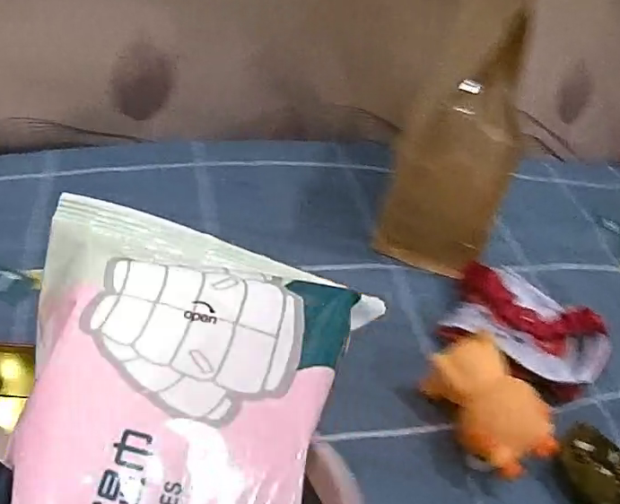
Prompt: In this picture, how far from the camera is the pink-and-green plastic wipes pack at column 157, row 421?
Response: Its depth is about 9.5 cm.

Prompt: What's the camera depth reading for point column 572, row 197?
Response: Estimated at 53.0 cm.

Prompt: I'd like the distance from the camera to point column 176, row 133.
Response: Maybe 47.3 cm.

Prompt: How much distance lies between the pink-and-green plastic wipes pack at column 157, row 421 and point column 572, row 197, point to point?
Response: Somewhere around 54.0 cm.

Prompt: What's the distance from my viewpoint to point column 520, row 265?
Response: Estimated at 42.9 cm.

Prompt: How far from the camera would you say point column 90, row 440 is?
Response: Roughly 9.0 cm from the viewpoint.

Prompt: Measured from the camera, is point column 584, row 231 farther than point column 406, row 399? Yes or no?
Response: Yes.

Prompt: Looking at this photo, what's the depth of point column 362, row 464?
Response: 27.2 cm, roughly.

